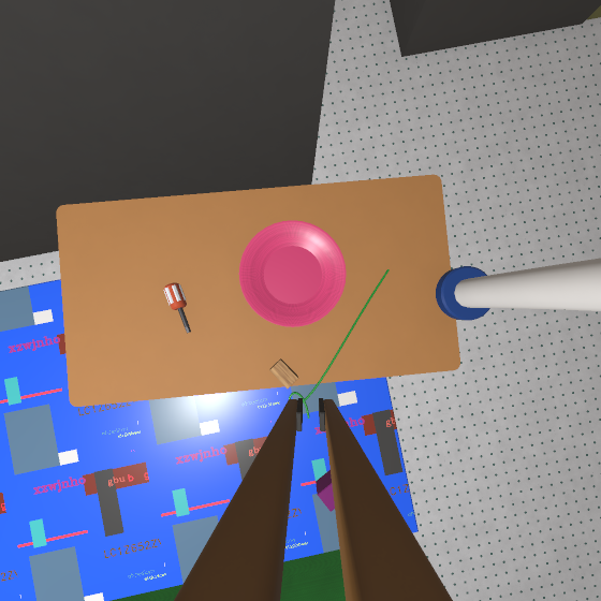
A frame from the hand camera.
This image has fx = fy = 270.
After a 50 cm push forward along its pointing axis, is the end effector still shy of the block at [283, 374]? No.
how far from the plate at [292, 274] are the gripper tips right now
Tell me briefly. 32.5 cm in a straight line.
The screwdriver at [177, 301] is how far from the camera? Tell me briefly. 42.5 cm from the camera.
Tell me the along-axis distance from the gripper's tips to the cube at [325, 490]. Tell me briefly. Still 27.0 cm.
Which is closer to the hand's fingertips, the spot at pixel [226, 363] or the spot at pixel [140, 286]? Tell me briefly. Nearer: the spot at pixel [226, 363]
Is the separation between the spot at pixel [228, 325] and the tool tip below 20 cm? No.
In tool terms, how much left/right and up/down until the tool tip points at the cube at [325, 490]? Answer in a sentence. Move the gripper 2.5 cm to the right and 24.1 cm down.
